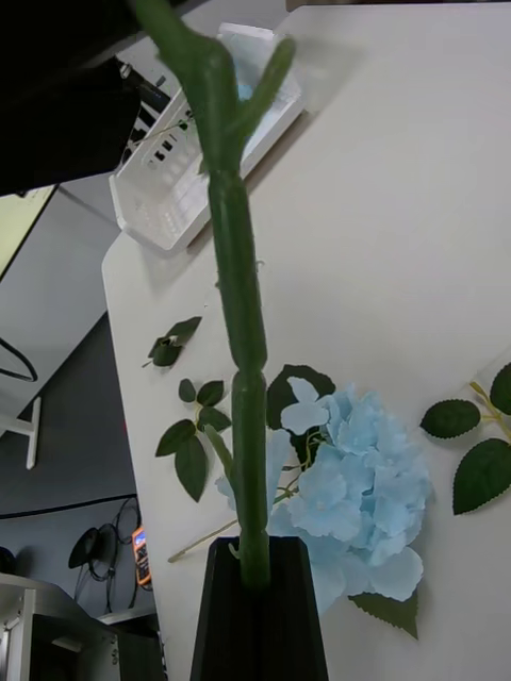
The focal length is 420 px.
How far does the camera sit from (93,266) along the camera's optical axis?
2553 millimetres

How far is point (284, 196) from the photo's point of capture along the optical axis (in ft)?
2.011

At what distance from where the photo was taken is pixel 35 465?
2.722m

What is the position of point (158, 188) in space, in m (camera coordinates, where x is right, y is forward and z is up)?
(-0.201, 0.912, 0.335)

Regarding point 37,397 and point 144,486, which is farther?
point 37,397

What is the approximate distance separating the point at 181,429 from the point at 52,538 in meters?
2.139

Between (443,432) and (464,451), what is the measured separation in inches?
0.78

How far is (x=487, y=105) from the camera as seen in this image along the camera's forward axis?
42.6 centimetres

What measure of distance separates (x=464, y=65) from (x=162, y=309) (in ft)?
1.768

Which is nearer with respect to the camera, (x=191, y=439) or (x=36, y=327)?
(x=191, y=439)

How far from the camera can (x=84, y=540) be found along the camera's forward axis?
1846 millimetres

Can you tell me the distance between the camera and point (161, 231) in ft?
2.591

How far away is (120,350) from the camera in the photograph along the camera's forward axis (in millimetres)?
773

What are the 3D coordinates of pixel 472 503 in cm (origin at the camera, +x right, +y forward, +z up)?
(15.4, 28.8, -11.3)

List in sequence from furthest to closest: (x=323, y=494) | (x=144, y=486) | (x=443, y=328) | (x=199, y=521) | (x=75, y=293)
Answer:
(x=75, y=293), (x=144, y=486), (x=199, y=521), (x=443, y=328), (x=323, y=494)

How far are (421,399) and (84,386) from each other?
265.6 centimetres

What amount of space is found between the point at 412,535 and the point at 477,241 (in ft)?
0.841

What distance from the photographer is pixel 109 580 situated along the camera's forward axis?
174.4 cm

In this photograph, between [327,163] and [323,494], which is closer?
[323,494]

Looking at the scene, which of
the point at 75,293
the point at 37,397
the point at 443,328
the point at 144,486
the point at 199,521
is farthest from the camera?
the point at 37,397

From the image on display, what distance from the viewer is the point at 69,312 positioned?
2.719m

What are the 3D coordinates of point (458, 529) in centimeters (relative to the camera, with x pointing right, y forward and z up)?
(14.5, 28.9, -13.1)

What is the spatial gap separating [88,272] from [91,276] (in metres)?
0.028
